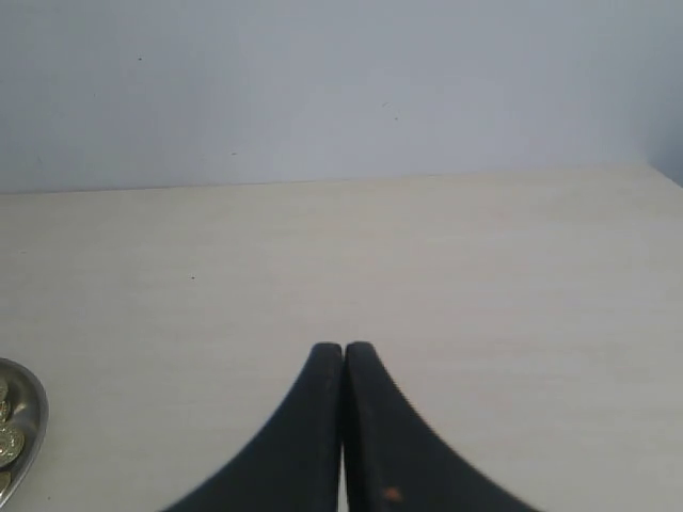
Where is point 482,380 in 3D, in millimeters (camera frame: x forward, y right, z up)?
(368, 99, -101)

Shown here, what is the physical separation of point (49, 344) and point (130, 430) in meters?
0.130

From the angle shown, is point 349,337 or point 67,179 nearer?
point 349,337

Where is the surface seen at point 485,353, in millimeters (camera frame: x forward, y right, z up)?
(390, 107, -87)

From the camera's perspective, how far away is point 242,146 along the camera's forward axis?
2.123 feet

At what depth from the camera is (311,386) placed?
9.4cm

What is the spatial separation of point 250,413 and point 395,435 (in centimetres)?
29.7

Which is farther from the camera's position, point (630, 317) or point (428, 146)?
point (428, 146)

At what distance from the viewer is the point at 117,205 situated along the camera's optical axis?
64.0 centimetres

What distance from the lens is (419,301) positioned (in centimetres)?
44.7

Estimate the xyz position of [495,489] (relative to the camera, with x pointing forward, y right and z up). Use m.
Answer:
(0.066, 0.019, -0.031)

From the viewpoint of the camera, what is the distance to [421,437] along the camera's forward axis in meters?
0.078

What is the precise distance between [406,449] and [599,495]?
27.8 centimetres

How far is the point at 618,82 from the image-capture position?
1.997 ft

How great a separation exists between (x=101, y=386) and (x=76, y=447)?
2.06 inches

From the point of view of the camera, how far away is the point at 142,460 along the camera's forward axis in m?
0.327

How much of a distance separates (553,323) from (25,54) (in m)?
0.598

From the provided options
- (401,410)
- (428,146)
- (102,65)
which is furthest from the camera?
(428,146)

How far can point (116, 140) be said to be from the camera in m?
0.640

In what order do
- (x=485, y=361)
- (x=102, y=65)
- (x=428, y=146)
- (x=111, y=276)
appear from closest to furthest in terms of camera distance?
(x=485, y=361) < (x=111, y=276) < (x=102, y=65) < (x=428, y=146)

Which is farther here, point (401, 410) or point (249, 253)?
point (249, 253)

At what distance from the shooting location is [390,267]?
49.5cm

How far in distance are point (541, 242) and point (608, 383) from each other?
0.187 meters
